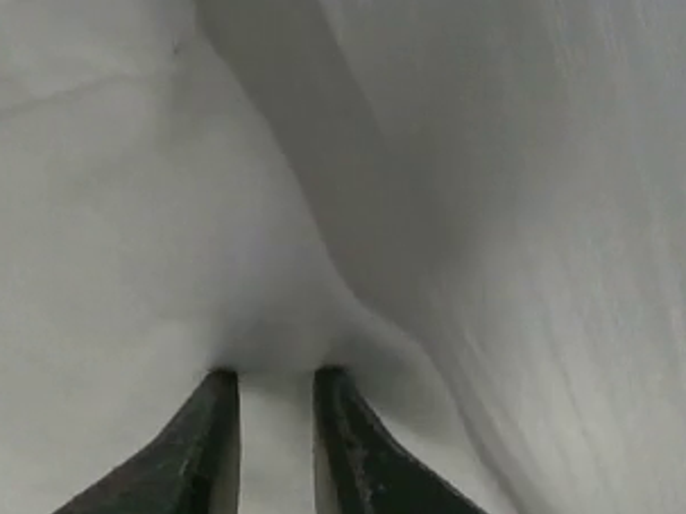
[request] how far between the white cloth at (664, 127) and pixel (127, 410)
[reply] 4.2 inches
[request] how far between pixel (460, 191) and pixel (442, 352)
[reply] 1.2 inches
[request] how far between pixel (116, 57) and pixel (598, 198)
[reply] 2.5 inches
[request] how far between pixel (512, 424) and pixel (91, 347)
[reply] 2.9 inches
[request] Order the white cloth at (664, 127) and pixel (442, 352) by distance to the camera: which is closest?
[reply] the white cloth at (664, 127)
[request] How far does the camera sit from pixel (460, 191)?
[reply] 4.6 inches
